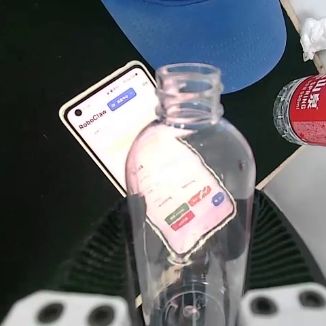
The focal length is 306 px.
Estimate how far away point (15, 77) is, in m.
0.221
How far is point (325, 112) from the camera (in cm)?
22.0
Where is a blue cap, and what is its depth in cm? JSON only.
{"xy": [200, 34], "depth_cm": 24.3}
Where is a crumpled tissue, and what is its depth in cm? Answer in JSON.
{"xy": [316, 34], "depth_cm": 28.3}
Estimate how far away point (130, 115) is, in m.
0.246
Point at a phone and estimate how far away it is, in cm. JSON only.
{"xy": [111, 115], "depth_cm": 24.1}
